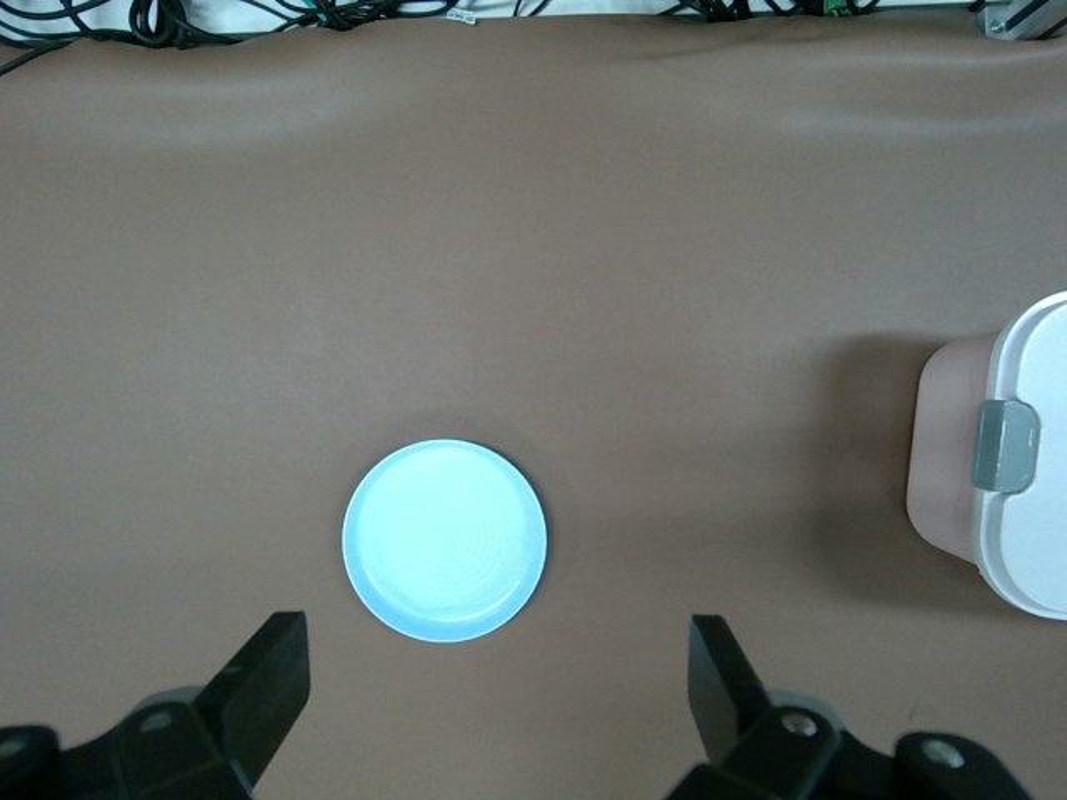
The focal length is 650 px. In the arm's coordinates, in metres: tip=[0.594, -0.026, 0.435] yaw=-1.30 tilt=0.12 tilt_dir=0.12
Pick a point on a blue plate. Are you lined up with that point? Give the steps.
Blue plate: pixel (445, 537)
Where the gripper would land: (521, 490)
Error right in the picture: about -0.071 m
Error up in the picture: about -0.044 m
Picture right, in the arm's axes = (cos(yaw), sin(yaw)) = (cos(-1.30), sin(-1.30)) = (0.267, -0.964)
Picture up, in the arm's axes = (-sin(yaw), cos(yaw)) = (0.964, 0.267)
Move = error right * picture right + error up * picture up = -0.071 * (0.267, -0.964) + (-0.044) * (0.964, 0.267) = (-0.061, 0.057) m
Target = tip + move = (0.594, -0.026) + (-0.061, 0.057) = (0.533, 0.031) m
Distance to move = sqrt((-0.061)^2 + 0.057^2) = 0.083 m
Lined up (within 0.02 m)? 0.083 >= 0.02, so no
